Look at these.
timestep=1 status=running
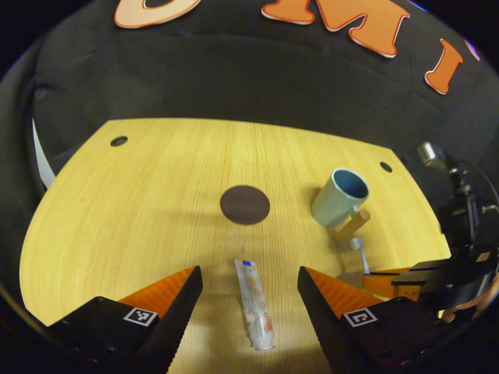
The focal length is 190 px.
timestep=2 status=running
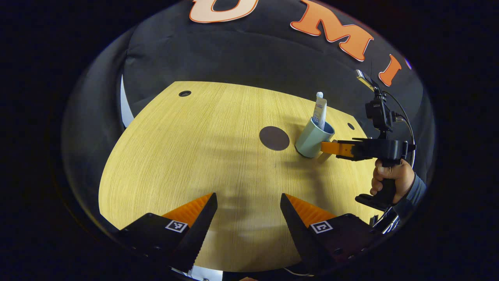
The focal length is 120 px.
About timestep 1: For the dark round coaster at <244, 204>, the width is 89 millimeters.
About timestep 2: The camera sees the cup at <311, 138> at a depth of 261 millimeters.
